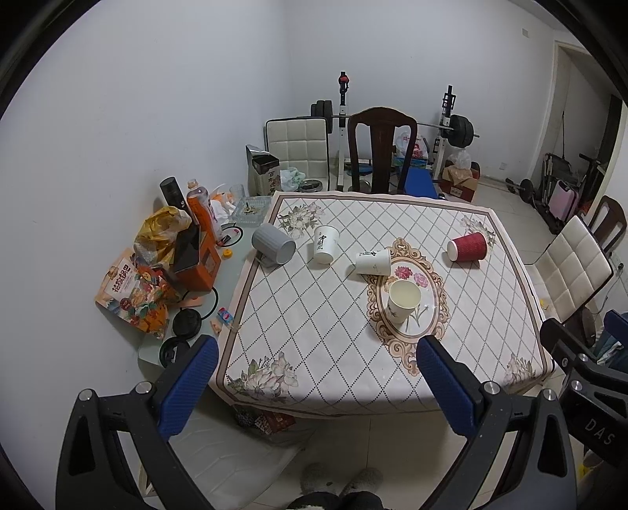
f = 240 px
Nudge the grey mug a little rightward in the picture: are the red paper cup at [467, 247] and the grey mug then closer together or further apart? closer together
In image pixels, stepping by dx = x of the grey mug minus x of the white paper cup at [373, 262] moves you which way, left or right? left
